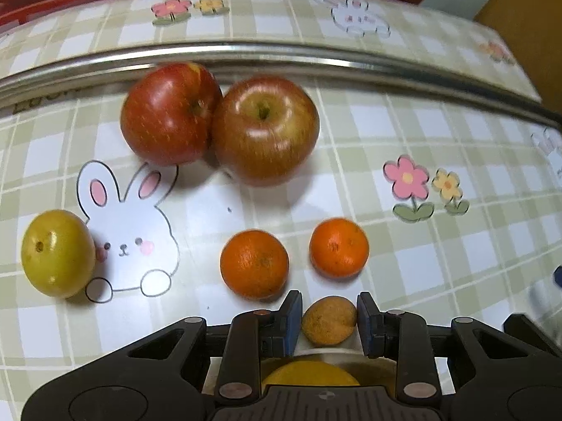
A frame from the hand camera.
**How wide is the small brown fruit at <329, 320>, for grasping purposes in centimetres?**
About 2.8 centimeters

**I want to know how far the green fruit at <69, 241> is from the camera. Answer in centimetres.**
About 11.1 centimeters

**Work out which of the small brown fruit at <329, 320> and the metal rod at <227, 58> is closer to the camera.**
The small brown fruit

